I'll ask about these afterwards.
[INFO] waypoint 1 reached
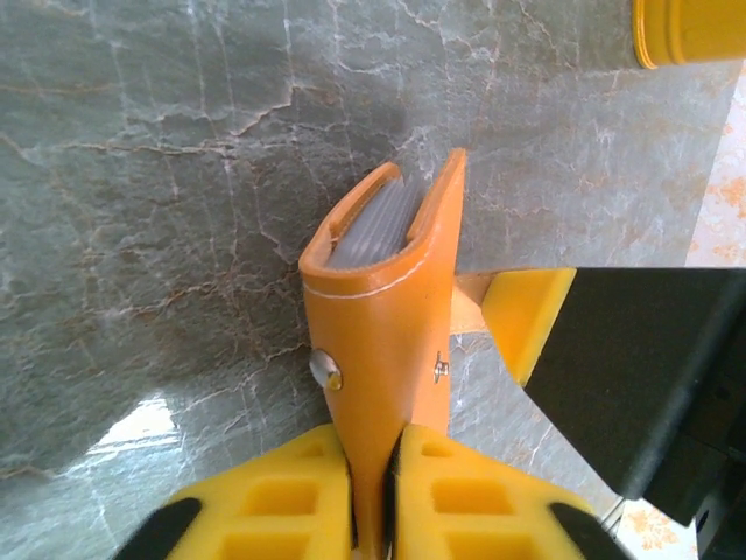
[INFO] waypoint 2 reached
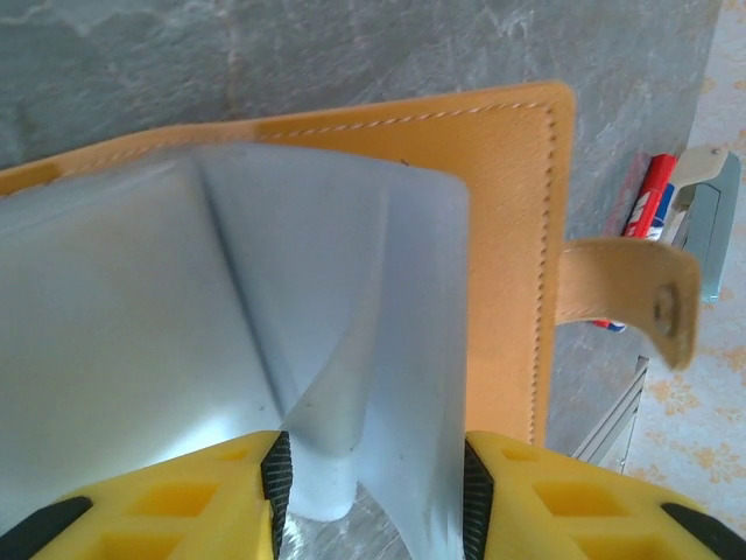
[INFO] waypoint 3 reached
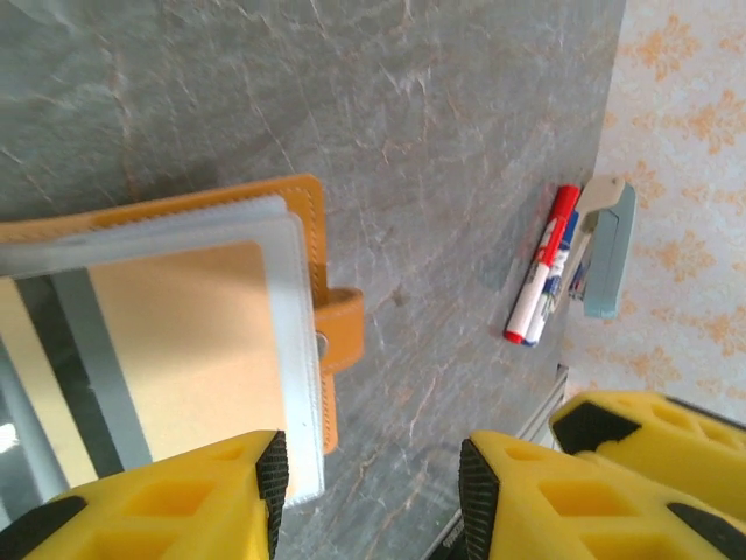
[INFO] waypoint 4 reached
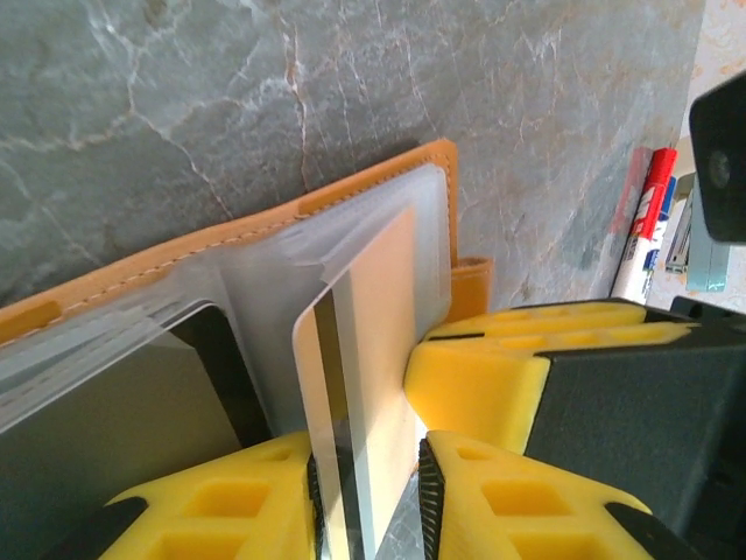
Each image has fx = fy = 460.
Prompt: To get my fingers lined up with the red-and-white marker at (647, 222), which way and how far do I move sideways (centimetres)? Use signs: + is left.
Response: -20.9

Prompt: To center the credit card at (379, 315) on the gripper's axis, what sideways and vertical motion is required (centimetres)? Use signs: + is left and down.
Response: (-0.1, -2.3)

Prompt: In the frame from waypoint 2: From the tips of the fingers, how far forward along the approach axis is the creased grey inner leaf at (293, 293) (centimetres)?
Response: 2.3

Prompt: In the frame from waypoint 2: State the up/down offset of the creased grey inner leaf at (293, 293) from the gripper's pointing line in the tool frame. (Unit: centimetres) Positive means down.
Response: -2.4

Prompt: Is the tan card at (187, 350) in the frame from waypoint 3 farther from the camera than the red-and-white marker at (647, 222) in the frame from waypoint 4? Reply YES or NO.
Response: NO

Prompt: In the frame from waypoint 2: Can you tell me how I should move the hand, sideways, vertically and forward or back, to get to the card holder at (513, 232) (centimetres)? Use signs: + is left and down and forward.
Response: (-2.9, -4.0, +2.1)

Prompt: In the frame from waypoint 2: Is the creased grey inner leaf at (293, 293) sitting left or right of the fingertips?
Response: left

